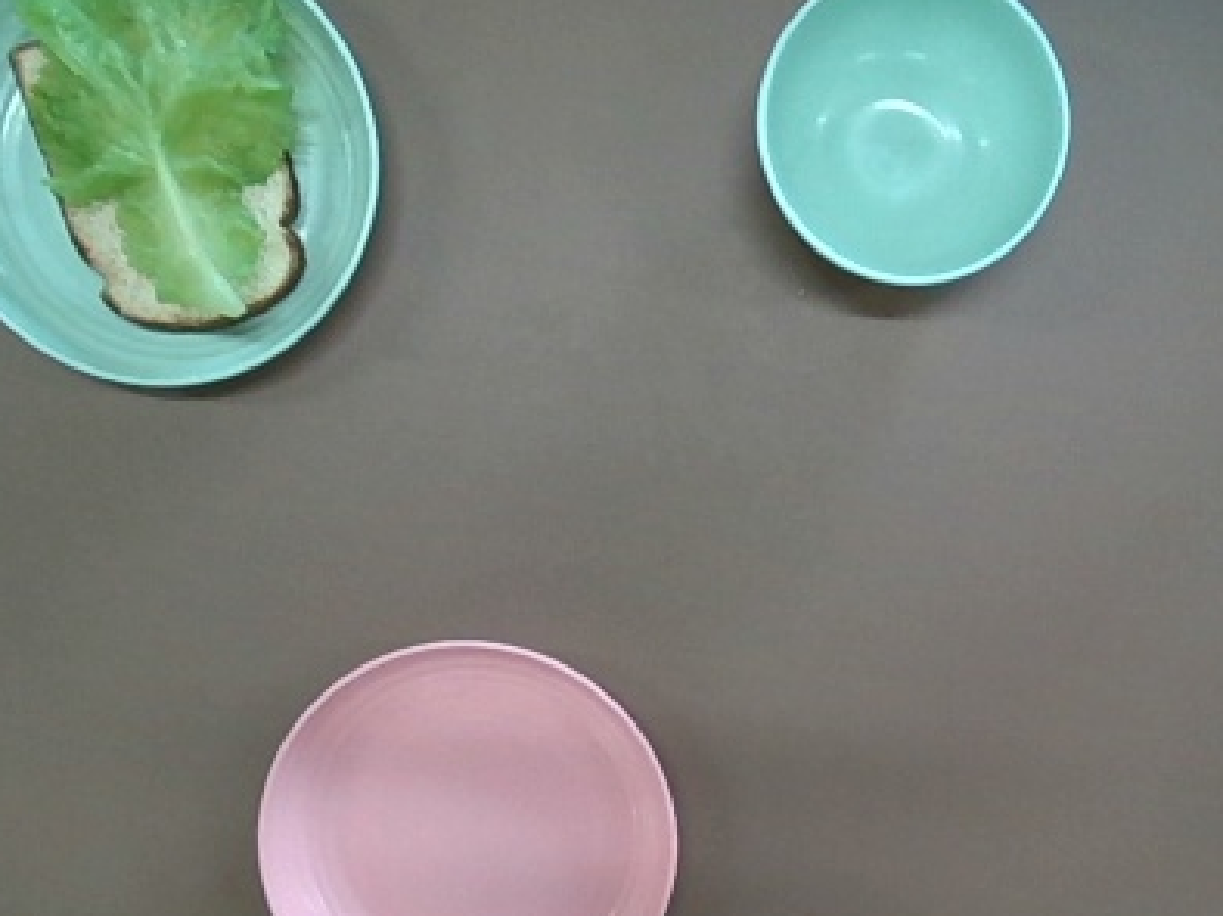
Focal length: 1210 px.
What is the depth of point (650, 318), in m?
0.570
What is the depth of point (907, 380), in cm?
57.7
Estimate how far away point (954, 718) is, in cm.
59.7
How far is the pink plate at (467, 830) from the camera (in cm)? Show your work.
Physical size ≈ 19.8 cm
Edges: (259, 841), (675, 841)
Size in pixels = 675 - 259 = 416 px
Distance from the camera = focal length * physical size / size in pixels = 1210 * 19.8 / 416 = 57.6 cm
